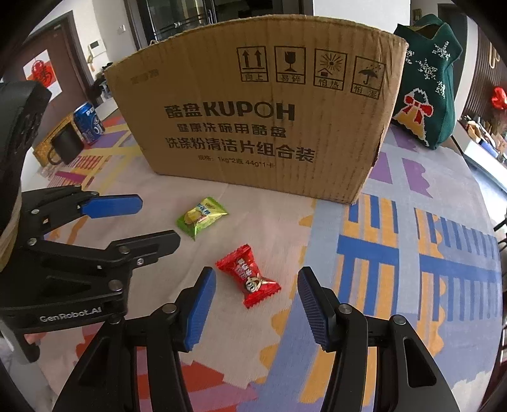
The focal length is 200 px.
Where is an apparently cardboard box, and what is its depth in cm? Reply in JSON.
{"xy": [284, 103], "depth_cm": 10.4}
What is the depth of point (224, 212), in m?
0.17
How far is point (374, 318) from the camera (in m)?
0.07
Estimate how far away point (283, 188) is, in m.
0.18
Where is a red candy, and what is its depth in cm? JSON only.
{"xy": [238, 263], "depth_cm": 13.4}
